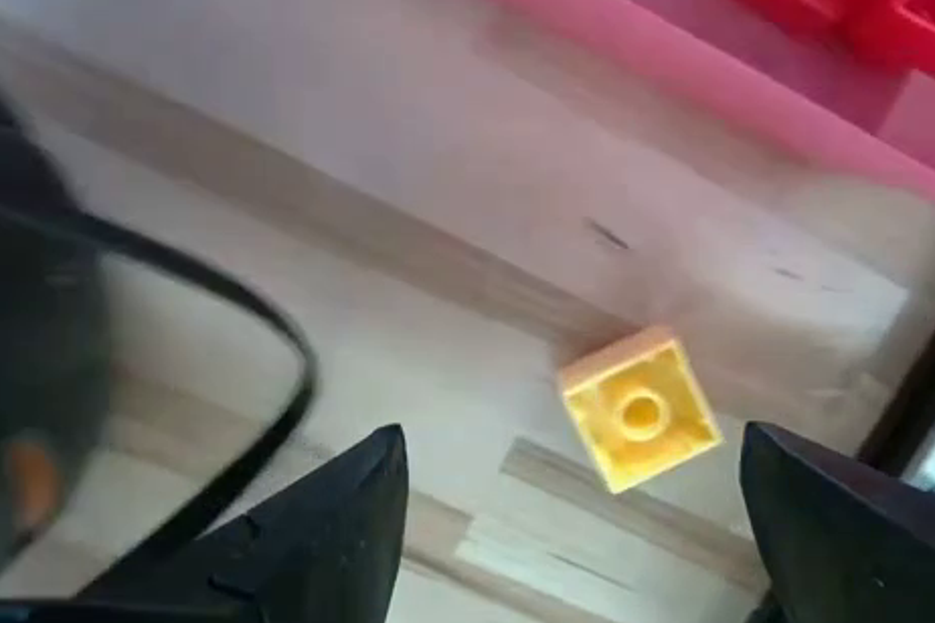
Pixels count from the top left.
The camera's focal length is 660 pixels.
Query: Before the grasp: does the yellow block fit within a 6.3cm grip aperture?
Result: Yes
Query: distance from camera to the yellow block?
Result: Roughly 16.8cm from the viewpoint.
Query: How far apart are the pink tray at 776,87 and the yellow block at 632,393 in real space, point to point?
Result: It comes to 8.2cm.
